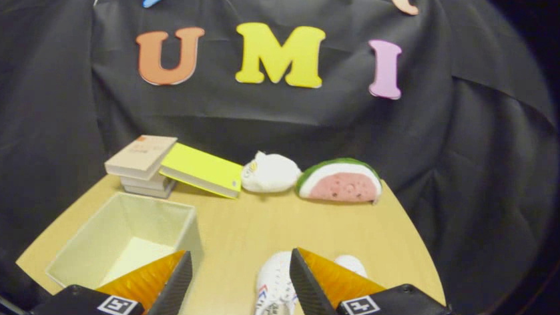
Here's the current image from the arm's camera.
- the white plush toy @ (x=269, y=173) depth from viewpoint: 662 mm.
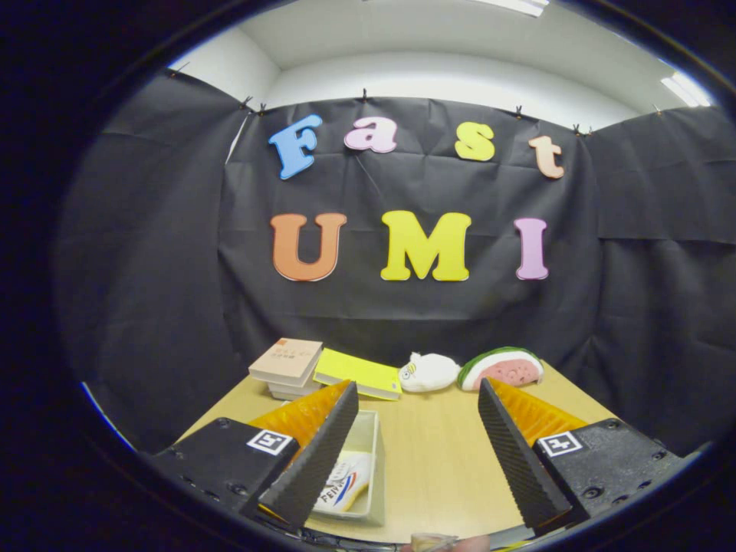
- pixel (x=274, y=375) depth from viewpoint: 574 mm.
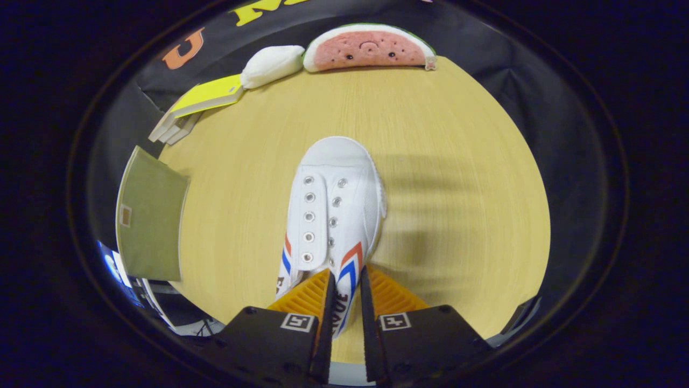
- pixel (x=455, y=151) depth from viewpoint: 180 mm.
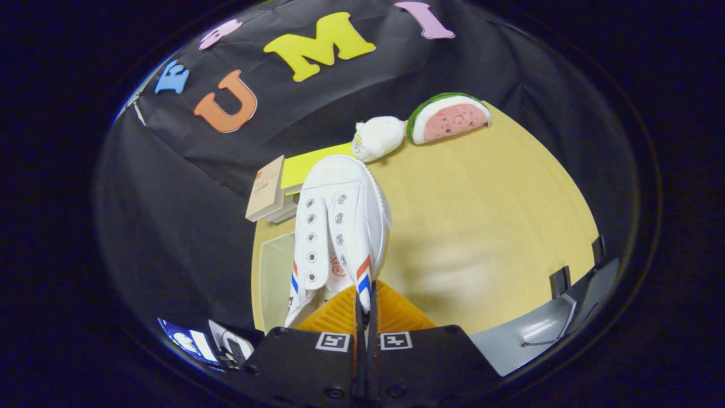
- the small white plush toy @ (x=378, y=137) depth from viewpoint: 512 mm.
